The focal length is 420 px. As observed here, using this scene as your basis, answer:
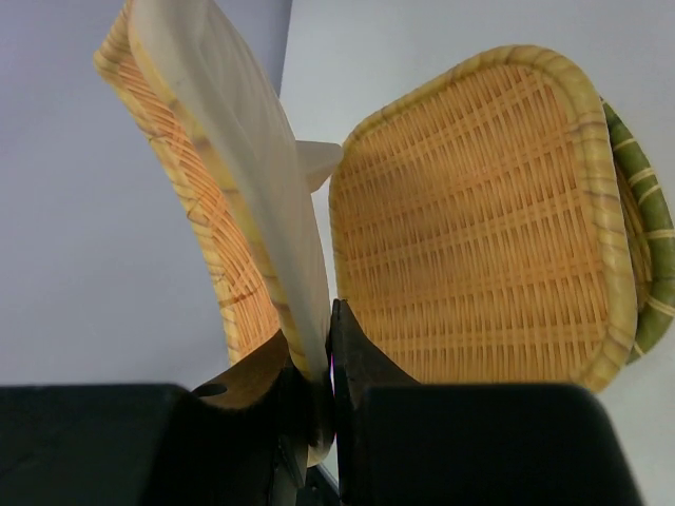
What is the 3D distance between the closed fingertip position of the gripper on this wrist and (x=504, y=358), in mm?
124

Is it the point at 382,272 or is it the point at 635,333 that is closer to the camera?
the point at 635,333

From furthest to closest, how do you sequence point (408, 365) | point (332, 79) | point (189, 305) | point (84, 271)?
point (189, 305), point (84, 271), point (332, 79), point (408, 365)

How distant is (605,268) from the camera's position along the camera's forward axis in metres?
0.177

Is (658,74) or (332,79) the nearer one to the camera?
(658,74)

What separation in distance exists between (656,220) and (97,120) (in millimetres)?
559

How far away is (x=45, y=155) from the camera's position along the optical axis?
0.484 m

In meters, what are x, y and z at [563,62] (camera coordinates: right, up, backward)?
(0.104, 0.090, -0.192)

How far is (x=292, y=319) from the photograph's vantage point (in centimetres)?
9.3

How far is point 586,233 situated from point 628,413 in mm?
109

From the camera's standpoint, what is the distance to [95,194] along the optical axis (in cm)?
52.3

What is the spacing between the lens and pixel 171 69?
0.236 feet

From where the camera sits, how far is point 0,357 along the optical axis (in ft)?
1.701

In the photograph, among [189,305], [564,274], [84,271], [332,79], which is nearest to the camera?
[564,274]

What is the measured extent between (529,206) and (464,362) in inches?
3.76

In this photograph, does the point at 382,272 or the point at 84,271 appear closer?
the point at 382,272

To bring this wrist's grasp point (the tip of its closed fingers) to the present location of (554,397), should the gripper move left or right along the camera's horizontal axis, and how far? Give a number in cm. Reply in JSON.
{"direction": "right", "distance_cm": 2.3}

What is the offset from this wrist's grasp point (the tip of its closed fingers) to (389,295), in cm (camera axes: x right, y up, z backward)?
(4.0, -0.8, -14.1)

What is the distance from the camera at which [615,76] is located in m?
0.231

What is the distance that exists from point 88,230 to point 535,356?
535 millimetres

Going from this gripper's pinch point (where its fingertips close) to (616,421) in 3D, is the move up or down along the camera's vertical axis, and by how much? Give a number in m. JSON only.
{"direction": "down", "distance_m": 0.071}

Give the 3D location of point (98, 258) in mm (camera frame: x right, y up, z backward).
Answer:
(-318, -4, -545)

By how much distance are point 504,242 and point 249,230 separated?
0.180 m

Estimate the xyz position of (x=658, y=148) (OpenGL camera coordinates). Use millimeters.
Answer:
(165, 56, -213)

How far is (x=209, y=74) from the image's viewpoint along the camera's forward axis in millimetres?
77

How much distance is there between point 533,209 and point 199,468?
0.701 ft

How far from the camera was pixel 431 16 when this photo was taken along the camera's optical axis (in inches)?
13.76
